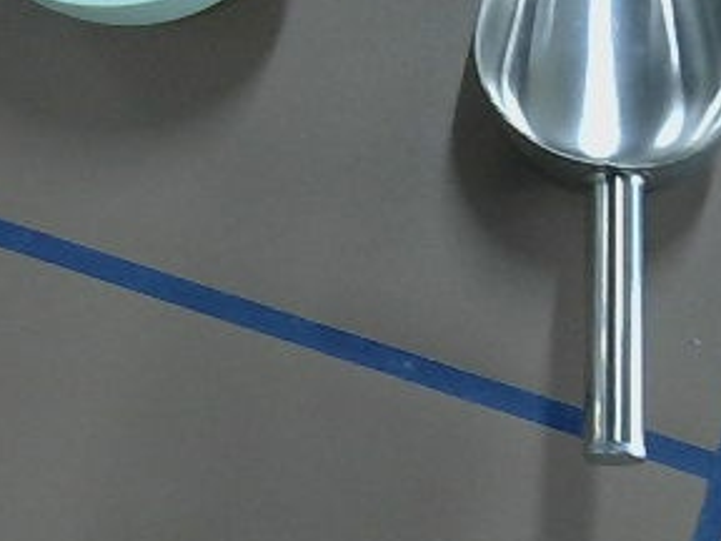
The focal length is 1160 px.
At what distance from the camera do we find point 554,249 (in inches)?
16.52

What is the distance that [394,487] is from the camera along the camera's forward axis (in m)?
0.40

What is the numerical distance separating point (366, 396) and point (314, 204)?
74mm

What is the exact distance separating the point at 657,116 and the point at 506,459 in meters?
0.13

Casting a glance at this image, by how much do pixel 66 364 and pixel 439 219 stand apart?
0.473ft

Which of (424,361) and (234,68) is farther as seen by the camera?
(234,68)

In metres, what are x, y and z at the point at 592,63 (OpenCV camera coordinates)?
(0.082, -0.073, 0.411)

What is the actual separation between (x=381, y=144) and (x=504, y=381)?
100mm

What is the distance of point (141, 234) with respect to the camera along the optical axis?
1.411 ft

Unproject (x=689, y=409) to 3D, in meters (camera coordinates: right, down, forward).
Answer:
(0.117, 0.049, 0.402)

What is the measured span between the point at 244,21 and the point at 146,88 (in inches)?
1.77

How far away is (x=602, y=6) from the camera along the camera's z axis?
16.44 inches

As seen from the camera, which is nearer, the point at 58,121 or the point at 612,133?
the point at 612,133

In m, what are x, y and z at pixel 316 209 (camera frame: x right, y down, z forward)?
(-0.016, -0.022, 0.429)

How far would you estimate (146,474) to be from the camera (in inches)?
16.09

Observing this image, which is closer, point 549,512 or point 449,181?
point 549,512

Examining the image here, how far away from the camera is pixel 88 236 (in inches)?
16.97

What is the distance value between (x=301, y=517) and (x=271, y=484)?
0.02 m

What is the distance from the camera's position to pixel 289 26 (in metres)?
0.45

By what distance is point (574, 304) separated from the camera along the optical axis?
16.30 inches

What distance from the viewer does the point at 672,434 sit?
1.315 ft
